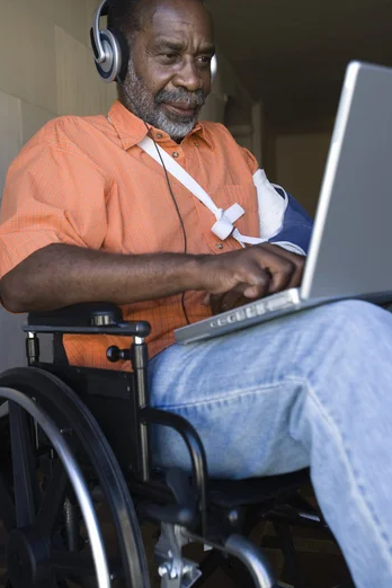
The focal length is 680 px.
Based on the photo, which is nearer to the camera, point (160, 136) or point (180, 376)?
point (180, 376)

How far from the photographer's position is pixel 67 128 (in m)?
1.30

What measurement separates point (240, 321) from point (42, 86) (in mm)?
2057

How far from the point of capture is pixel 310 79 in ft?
25.6

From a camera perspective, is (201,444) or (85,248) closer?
(201,444)

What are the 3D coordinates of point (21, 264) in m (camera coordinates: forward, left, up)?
(1.09, 0.28, 0.05)

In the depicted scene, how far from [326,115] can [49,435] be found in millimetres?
9917

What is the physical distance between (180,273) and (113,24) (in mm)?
745

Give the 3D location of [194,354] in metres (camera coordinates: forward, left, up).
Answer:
(1.05, 0.00, -0.09)

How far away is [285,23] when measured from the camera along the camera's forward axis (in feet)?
18.8

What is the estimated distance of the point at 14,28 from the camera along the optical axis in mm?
2406

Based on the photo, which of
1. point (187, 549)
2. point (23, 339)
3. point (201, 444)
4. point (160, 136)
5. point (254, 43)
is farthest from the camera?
point (254, 43)

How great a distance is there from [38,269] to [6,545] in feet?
1.54

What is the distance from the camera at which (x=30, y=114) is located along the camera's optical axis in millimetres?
2554

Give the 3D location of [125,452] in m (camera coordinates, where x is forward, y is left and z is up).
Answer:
(1.05, 0.11, -0.24)

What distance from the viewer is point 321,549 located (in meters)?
1.88

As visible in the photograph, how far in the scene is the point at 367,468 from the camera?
2.54 feet

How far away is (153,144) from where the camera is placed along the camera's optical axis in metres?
1.39

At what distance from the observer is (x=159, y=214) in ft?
4.33

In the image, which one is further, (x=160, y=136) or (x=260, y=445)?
(x=160, y=136)

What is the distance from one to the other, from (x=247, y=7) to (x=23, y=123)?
3.32m

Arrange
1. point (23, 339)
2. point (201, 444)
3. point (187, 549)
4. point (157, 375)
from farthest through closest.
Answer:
point (23, 339) > point (187, 549) > point (157, 375) > point (201, 444)

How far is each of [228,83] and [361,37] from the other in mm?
1305
